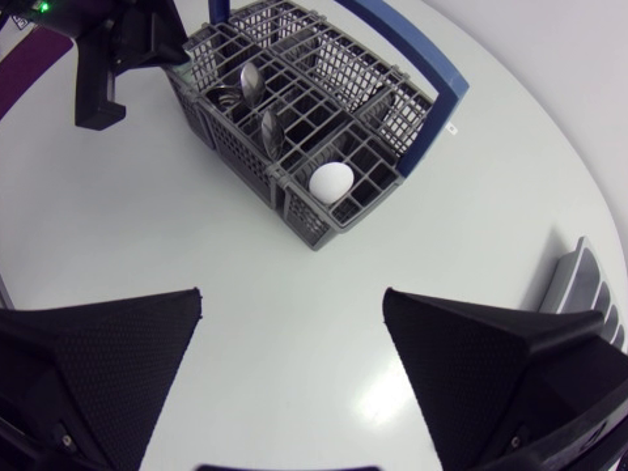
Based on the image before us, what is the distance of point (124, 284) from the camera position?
0.894 feet

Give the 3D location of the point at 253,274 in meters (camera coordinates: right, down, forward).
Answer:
(-0.061, 0.039, 0.295)

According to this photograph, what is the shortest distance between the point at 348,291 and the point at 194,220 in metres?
0.179

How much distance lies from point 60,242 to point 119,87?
230mm

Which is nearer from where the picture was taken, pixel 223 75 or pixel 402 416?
pixel 223 75

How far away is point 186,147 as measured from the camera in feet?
1.022

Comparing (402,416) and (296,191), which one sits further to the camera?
(402,416)

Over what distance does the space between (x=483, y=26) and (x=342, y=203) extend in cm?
53.5

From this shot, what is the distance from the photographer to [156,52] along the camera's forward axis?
5.07 inches

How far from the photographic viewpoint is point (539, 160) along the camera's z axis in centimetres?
38.9

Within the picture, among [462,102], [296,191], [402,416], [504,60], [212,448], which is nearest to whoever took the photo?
[296,191]

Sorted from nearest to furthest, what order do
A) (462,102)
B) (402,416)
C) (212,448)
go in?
1. (212,448)
2. (402,416)
3. (462,102)

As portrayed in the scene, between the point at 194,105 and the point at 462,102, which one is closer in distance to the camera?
the point at 194,105

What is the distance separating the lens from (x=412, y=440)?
280mm

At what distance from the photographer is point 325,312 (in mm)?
298

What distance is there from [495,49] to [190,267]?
0.650 m

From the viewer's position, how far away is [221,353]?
0.275 metres

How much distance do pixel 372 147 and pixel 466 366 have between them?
18.1cm

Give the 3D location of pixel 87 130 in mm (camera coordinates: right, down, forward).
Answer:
(-306, -140, 297)

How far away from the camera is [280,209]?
0.934ft

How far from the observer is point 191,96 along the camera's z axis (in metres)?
0.196

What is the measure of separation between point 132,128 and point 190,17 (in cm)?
22.6

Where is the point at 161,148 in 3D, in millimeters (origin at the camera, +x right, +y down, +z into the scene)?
(-179, -102, 307)
